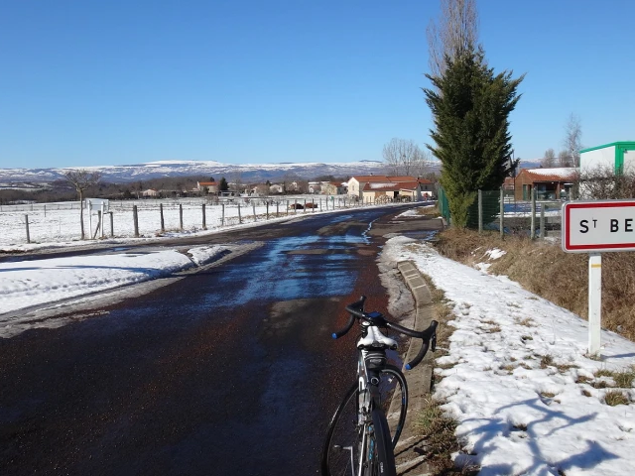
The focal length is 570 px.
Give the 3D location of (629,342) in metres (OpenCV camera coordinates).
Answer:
(3.55, 1.19, 6.46)

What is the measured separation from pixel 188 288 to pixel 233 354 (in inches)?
205

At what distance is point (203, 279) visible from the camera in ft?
42.7

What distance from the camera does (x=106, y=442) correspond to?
4411 millimetres

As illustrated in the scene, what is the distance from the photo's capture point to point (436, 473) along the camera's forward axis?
3570 millimetres

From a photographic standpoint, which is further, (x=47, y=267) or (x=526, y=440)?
(x=47, y=267)

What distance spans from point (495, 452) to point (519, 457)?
16 centimetres

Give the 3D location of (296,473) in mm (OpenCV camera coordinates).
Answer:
(-144, 1599, 3870)

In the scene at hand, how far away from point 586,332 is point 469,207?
44.9 feet

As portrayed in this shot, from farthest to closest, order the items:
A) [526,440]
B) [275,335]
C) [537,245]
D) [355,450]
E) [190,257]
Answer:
[190,257]
[537,245]
[275,335]
[526,440]
[355,450]

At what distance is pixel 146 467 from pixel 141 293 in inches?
301

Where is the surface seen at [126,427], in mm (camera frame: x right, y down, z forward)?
(-1567, 1559, 4692)

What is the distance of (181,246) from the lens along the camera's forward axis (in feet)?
66.4

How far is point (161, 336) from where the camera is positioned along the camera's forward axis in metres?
7.78

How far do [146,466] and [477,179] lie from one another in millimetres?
17625

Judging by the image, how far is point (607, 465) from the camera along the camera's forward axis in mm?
3505

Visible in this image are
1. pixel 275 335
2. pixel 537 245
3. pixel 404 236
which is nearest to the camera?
pixel 275 335

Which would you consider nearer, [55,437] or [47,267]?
[55,437]

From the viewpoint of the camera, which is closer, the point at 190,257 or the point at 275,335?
the point at 275,335

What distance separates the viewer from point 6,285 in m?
11.0

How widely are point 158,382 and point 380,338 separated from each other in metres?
3.38

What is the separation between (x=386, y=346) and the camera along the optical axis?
3.26 m

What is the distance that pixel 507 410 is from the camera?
14.5ft
